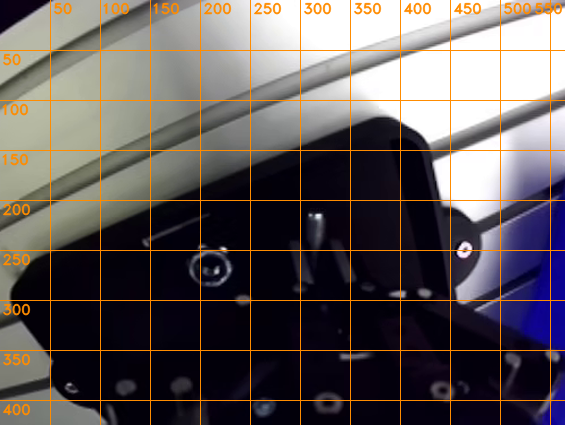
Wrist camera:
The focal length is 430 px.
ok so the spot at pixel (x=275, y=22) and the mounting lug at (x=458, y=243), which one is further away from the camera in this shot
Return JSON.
{"value": "mounting lug at (x=458, y=243)"}
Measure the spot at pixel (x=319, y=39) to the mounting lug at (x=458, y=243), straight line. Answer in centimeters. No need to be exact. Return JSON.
{"value_cm": 11}
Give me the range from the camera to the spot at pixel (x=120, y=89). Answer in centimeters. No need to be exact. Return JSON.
{"value_cm": 16}
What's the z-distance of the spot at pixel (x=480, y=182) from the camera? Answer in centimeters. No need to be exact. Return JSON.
{"value_cm": 20}
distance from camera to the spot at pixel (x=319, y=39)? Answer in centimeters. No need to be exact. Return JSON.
{"value_cm": 16}
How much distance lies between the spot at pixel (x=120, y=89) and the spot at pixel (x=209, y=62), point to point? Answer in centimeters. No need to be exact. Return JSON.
{"value_cm": 4}
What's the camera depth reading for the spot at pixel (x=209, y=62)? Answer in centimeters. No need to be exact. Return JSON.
{"value_cm": 16}
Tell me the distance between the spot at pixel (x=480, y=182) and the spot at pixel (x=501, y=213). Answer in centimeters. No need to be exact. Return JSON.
{"value_cm": 3}
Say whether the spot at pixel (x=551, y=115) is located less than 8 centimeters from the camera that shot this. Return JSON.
{"value": false}
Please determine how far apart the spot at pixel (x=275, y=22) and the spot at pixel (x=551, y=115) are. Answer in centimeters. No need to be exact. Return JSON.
{"value_cm": 15}
